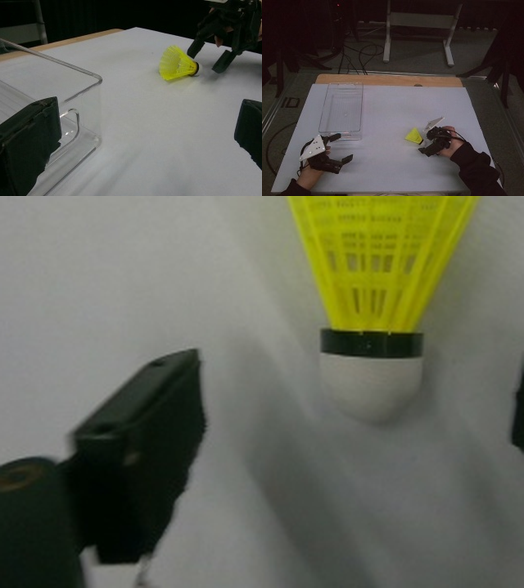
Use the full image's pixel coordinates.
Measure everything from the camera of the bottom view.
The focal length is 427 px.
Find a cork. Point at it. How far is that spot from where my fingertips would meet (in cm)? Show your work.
Where the fingertips would meet: pixel (349, 385), depth ≈ 11.2 cm
Cork: pixel (372, 381), depth ≈ 10.1 cm
Ahead = object depth − fingertip depth = 10.1 − 11.2 = -1.1 cm
Right of the fingertips ≈ 0.5 cm
Down from the fingertips ≈ -0.2 cm
Distance = √(ahead² + right² + down²) = √((-1.1)² + 0.5² + (-0.2)²) = 1.2 cm
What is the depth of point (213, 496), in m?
0.121
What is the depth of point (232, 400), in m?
0.126
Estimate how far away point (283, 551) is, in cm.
11.9
